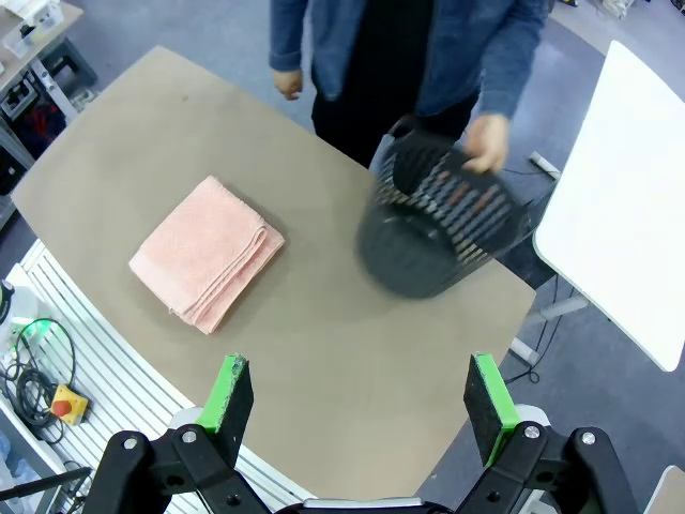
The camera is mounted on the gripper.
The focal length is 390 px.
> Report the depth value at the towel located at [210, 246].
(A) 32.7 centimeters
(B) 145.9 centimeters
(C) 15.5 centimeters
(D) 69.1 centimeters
(D) 69.1 centimeters
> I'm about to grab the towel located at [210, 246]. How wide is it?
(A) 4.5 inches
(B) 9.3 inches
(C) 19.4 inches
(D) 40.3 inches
(B) 9.3 inches
